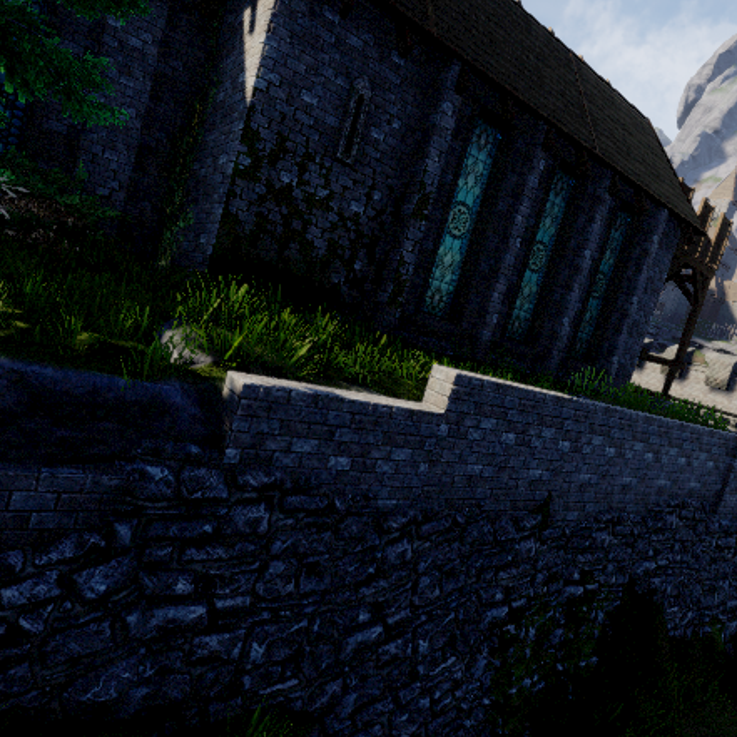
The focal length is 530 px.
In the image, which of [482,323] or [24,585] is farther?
[482,323]

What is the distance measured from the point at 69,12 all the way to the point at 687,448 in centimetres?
1546

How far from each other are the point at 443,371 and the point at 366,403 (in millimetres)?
1484

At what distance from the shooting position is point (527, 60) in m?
13.1

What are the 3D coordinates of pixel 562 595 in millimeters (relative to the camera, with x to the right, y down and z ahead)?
(3633, 4252, 9948)

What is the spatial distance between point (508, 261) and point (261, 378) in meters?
8.92

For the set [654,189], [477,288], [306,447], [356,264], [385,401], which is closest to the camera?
[306,447]

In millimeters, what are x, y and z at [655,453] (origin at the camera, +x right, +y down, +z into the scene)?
(6018, 1784, 11119)

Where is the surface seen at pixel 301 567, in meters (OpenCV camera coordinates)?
(-0.82, 2.45, 6.58)

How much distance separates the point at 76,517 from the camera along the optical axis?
5131 millimetres

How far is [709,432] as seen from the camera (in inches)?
483

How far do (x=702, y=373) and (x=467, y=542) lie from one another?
3420 cm

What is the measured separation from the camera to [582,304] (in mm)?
15627

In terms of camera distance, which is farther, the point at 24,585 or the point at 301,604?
the point at 301,604

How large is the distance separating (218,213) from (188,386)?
5.02 metres

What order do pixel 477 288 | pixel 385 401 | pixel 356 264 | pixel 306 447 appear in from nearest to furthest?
pixel 306 447 → pixel 385 401 → pixel 356 264 → pixel 477 288

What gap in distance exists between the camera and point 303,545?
21.3 ft

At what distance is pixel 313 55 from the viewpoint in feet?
32.4

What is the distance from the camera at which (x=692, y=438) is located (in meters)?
11.9

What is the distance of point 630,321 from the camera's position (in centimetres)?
1681

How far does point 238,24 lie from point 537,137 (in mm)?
7127

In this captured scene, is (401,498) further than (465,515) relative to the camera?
No

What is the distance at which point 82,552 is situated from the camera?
5113 millimetres
